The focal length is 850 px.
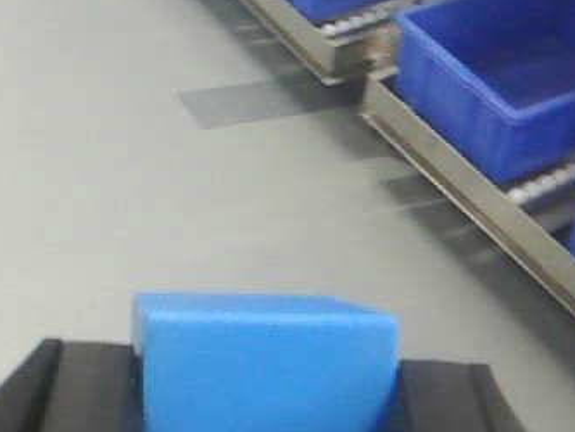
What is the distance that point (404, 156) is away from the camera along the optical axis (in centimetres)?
187.9

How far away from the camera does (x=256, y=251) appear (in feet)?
5.105

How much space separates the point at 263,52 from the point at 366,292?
0.803m

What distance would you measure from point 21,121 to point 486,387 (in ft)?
5.498

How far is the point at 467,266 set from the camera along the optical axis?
163.6cm

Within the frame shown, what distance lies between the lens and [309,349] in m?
0.114

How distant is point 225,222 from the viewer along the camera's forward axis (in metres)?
1.598

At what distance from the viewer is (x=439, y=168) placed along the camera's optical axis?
5.381 ft

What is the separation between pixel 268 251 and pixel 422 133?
378mm

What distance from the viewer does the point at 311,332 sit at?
11.4 cm

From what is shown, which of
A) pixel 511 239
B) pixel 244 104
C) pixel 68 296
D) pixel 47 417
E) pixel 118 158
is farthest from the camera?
pixel 244 104

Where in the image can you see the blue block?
(261,424)

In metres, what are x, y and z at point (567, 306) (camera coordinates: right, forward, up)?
(0.466, 1.464, -0.152)

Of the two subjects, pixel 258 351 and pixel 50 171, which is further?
pixel 50 171

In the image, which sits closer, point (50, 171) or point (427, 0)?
point (50, 171)

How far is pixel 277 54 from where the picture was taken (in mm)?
2103

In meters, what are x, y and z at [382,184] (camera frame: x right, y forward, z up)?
(0.197, 1.794, 0.066)

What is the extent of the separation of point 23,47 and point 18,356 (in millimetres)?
851
